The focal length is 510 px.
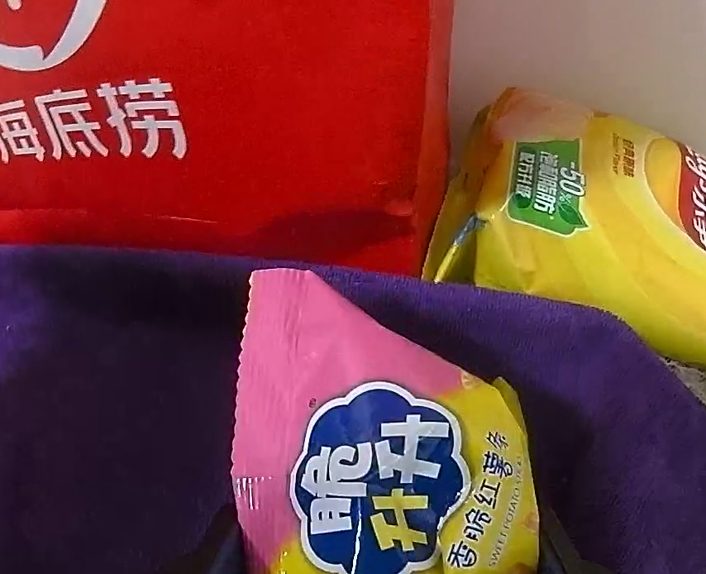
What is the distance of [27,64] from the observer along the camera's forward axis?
0.401 ft

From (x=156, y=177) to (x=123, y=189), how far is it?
0.055ft

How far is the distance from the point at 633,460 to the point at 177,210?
15.8 centimetres

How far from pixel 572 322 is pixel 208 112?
12.0cm

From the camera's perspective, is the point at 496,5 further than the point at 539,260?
Yes

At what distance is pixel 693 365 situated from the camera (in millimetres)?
162

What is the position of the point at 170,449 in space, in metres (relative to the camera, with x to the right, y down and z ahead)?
(-0.062, 0.052, 0.157)

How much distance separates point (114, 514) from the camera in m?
0.143

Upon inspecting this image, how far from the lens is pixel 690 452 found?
12.0cm

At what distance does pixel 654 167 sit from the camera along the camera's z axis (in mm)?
174

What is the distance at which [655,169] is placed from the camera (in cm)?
17.4

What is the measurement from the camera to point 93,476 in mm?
152

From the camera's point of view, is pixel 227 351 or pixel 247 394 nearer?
pixel 247 394

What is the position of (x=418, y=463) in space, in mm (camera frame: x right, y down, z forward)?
(11, 30, 82)

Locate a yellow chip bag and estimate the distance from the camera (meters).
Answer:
(641,236), 0.159 meters

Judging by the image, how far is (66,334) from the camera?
19.0cm

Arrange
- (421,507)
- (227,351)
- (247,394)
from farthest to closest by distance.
1. (227,351)
2. (247,394)
3. (421,507)

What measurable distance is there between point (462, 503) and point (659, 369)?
9.3 cm

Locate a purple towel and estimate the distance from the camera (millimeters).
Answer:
[88,360], 182 millimeters
